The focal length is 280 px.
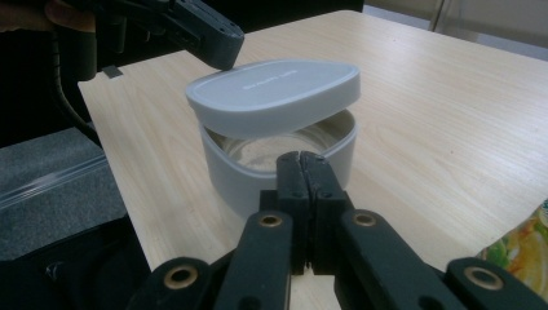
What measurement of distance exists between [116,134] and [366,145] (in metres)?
0.28

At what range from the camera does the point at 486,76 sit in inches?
15.50

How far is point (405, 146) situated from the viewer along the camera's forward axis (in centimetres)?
28.8

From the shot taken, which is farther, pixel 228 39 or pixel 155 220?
pixel 155 220

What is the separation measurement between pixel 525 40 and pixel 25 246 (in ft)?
6.64

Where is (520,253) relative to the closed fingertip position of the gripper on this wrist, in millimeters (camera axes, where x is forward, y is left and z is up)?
(37, -123, -47)

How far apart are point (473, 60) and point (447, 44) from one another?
0.218 ft

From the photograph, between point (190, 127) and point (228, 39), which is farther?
point (190, 127)

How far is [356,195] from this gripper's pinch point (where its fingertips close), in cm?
14.6

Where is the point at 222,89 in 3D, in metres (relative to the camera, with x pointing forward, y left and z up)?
(0.159, 0.029, 0.037)

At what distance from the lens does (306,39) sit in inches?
20.58

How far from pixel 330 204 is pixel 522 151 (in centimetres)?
30.9

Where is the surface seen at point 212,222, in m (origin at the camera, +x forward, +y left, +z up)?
(0.226, 0.049, -0.055)

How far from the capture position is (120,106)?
0.37m

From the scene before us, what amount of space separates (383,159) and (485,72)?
0.27m

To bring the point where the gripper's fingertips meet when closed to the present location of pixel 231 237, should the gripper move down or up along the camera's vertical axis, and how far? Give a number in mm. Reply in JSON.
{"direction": "down", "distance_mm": 56}

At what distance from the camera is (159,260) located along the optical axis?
20.4 centimetres

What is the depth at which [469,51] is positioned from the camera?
0.46 meters

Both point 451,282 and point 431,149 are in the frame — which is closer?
point 451,282

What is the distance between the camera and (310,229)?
0.253ft

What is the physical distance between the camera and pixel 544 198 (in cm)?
23.3

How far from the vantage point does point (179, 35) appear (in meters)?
0.16

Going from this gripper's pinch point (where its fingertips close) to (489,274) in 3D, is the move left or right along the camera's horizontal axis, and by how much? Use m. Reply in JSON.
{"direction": "right", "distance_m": 0.033}

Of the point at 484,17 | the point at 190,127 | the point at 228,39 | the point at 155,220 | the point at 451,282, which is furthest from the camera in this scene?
the point at 484,17

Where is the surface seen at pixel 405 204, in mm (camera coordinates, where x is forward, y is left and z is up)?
(232, -109, -41)

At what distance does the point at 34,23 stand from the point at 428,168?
32.8 centimetres

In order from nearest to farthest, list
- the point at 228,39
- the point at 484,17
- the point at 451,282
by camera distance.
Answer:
the point at 451,282 → the point at 228,39 → the point at 484,17
